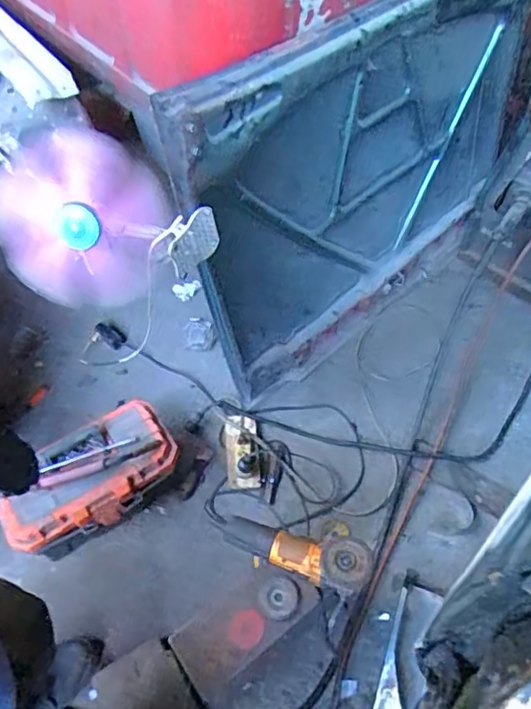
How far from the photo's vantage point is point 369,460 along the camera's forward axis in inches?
60.44

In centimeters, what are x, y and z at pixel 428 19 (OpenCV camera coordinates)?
(35.7, -73.5, 121.6)

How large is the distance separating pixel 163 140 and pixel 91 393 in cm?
87.9

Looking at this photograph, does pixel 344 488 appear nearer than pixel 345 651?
No

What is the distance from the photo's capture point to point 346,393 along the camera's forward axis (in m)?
1.65

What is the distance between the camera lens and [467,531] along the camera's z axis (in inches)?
54.76

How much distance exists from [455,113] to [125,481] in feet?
4.43

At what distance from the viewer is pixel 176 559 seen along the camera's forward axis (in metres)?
1.36

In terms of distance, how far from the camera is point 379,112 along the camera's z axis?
4.449 feet

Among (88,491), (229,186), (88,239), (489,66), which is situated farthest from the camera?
(489,66)

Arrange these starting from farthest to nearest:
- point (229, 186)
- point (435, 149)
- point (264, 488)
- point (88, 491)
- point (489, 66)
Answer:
1. point (489, 66)
2. point (435, 149)
3. point (264, 488)
4. point (88, 491)
5. point (229, 186)

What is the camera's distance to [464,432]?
155.6 centimetres

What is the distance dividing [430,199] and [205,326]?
82.8 centimetres

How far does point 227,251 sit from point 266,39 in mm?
456

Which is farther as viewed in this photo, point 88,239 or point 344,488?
point 344,488

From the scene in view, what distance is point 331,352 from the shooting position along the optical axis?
169.6cm

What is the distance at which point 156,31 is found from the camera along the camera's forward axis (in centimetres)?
117.4

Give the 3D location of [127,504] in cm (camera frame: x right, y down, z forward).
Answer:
(-30.9, 33.6, 131.5)

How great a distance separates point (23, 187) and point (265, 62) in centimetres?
55.8

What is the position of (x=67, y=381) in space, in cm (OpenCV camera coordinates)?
(-56.3, 7.4, 166.3)

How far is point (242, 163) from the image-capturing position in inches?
42.73

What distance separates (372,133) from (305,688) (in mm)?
1275

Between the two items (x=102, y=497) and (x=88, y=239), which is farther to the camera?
(x=102, y=497)
